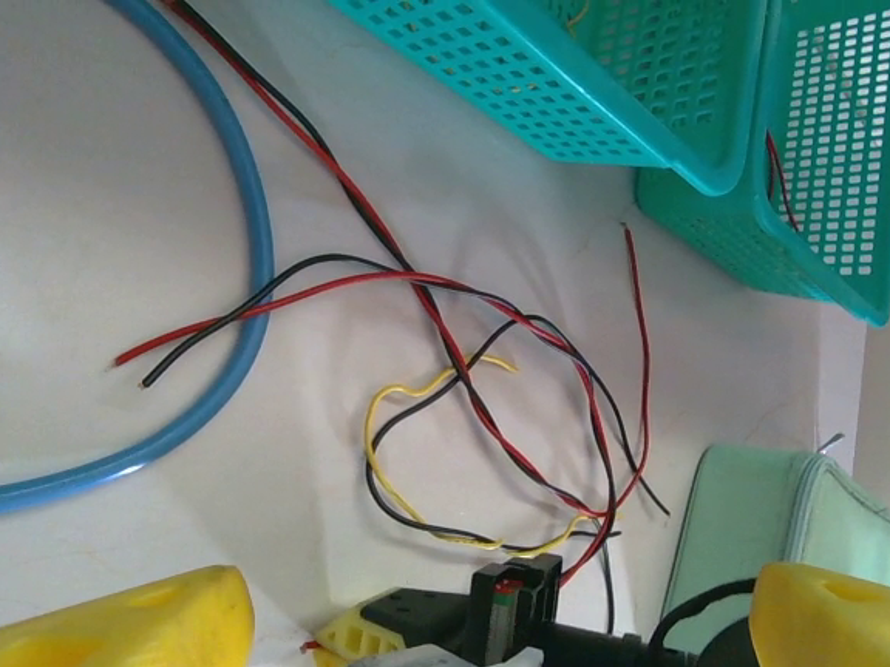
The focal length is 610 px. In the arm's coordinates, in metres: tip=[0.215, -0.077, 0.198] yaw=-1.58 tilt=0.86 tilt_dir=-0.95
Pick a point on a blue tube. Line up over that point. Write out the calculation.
Blue tube: pixel (42, 490)
Going straight down, the gripper lands at: (165, 471)
Offset right in the image ≈ -0.038 m
Offset up in the image ≈ -0.001 m
Image right, in the arm's axes = (cos(yaw), sin(yaw)) = (cos(-1.58), sin(-1.58)) = (-0.009, -1.000)
Image up, in the arm's axes = (-sin(yaw), cos(yaw)) = (1.000, -0.009)
Move = offset right × image right + offset up × image up = -0.038 × (-0.009, -1.000) + (-0.001) × (1.000, -0.009) = (-0.001, 0.038) m
Target = tip + move = (0.215, -0.077) + (-0.001, 0.038) = (0.214, -0.039) m
Distance to move = √((-0.001)² + 0.038²) = 0.038 m
Lined up already (within 0.02 m)? 0.038 ≥ 0.02, so no
